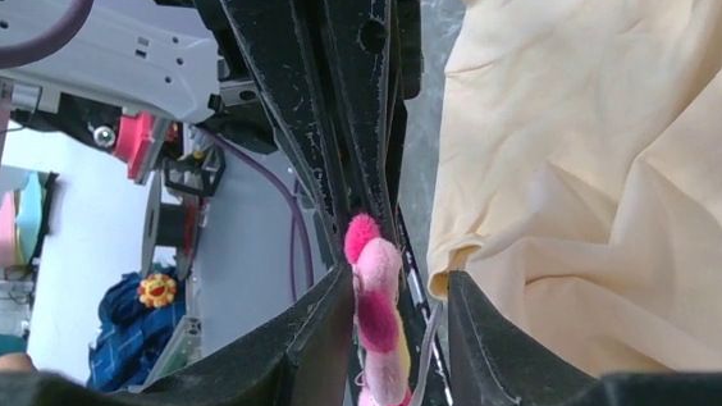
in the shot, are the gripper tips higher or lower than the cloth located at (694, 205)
The gripper tips are lower in the shot.
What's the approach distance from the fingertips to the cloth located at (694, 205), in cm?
About 9.3 centimetres, forward only.
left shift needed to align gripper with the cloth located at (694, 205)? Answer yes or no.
no
